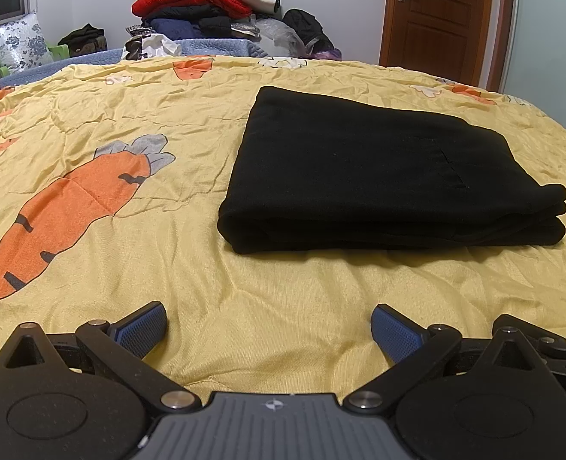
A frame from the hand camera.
How far does the camera sit from the black pants near (380, 174) (centimeters)?
=> About 21 centimeters from the camera.
What depth would a depth sensor at the camera report for the wooden door near (438, 9) (centimeters)?
=> 179 centimeters or so.
Is pixel (343, 264) less than 30 centimeters out from the lens?
=> Yes.
